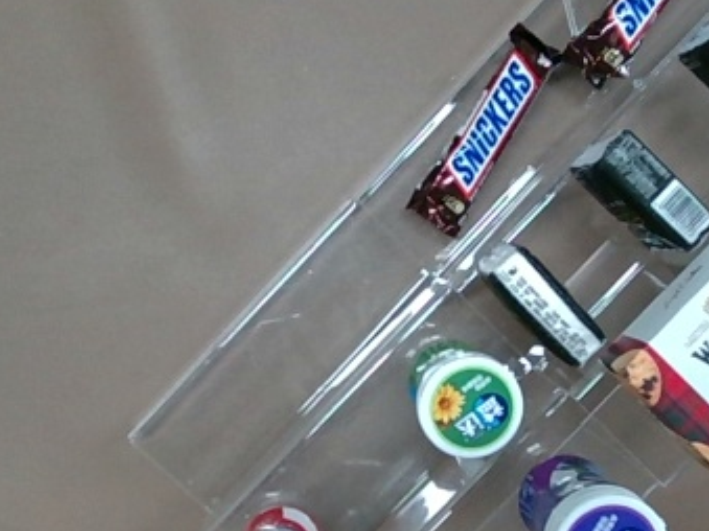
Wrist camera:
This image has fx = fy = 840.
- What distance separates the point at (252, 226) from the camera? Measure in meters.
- about 0.569 m
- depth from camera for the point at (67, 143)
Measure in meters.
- about 0.566 m
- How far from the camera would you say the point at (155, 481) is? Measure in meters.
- about 0.566 m
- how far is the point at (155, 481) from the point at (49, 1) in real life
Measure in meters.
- about 0.329 m
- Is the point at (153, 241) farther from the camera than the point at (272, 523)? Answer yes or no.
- yes
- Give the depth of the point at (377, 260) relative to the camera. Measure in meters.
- about 0.568 m
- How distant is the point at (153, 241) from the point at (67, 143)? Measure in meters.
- about 0.085 m
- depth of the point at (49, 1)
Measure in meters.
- about 0.565 m
